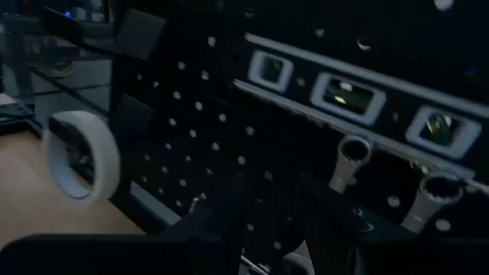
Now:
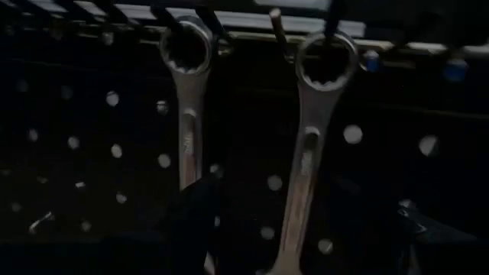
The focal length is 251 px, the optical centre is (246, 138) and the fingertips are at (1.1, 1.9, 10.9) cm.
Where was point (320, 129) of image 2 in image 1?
[422, 219]
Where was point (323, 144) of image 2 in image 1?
[420, 227]
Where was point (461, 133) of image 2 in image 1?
out of view
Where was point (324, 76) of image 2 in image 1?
[436, 193]
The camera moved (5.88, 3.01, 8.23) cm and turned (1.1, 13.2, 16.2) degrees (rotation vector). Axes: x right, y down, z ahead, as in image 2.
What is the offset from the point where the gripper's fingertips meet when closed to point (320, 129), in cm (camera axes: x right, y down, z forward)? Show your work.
Same point in image 1: (422, 219)
Lens distortion: too large to triangulate
Depth ≈ 10.2 cm
Right of the camera = (x - centre x) × depth / focal length = (320 - 246) × 10.2 / 251 = 3.0 cm
Down from the camera = (y - centre y) × depth / focal length = (129 - 138) × 10.2 / 251 = -0.4 cm
Offset = (right, down, depth) - fingertips = (3.0, -0.4, 10.2) - (1.1, 1.9, 10.9) = (1.9, -2.3, -0.7) cm
Between the fingers? no
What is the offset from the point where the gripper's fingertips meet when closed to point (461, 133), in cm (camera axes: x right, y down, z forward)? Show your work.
Same point in image 1: out of view, so can't triangulate
Depth ≈ 10.1 cm
Right of the camera = (x - centre x) × depth / focal length = (461 - 246) × 10.1 / 251 = 8.7 cm
Down from the camera = (y - centre y) × depth / focal length = (133 - 138) × 10.1 / 251 = -0.2 cm
Offset = (right, down, depth) - fingertips = (8.7, -0.2, 10.1) - (1.1, 1.9, 10.9) = (7.6, -2.1, -0.8) cm
Between the fingers? no
